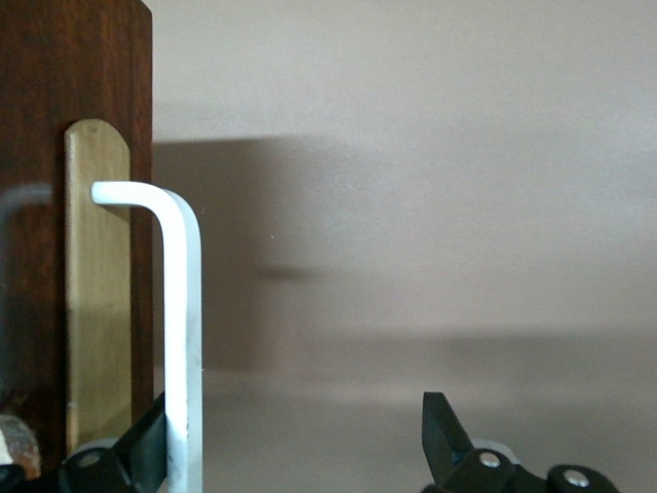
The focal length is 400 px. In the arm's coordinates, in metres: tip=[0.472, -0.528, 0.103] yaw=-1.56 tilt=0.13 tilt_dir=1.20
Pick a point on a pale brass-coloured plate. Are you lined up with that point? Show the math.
Pale brass-coloured plate: at (98, 298)
Where the gripper would land: (337, 334)
Offset right in the image ≈ -0.066 m
Offset up in the image ≈ 0.048 m
Image right, in the arm's axes = (cos(yaw), sin(yaw)) = (cos(-1.56), sin(-1.56)) = (0.011, -1.000)
Image up, in the arm's axes = (-sin(yaw), cos(yaw)) = (1.000, 0.011)
Move = offset right * image right + offset up * image up = -0.066 * (0.011, -1.000) + 0.048 * (1.000, 0.011) = (0.047, 0.067) m
New position = tip + move = (0.472, -0.528) + (0.047, 0.067) = (0.519, -0.461) m
Distance to move = sqrt(0.047^2 + 0.067^2) = 0.082 m
Lined up (within 0.02 m)? 0.082 >= 0.02, so no
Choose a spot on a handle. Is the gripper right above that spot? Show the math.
Handle: at (181, 339)
Where the gripper would land: (337, 334)
Offset right in the image ≈ -0.032 m
Offset up in the image ≈ 0.035 m
Image right, in the arm's axes = (cos(yaw), sin(yaw)) = (cos(-1.56), sin(-1.56)) = (0.011, -1.000)
Image up, in the arm's axes = (-sin(yaw), cos(yaw)) = (1.000, 0.011)
Move = offset right * image right + offset up * image up = -0.032 * (0.011, -1.000) + 0.035 * (1.000, 0.011) = (0.035, 0.032) m
New position = tip + move = (0.472, -0.528) + (0.035, 0.032) = (0.507, -0.496) m
Distance to move = sqrt(0.035^2 + 0.032^2) = 0.047 m
Lined up (within 0.02 m)? 0.047 >= 0.02, so no
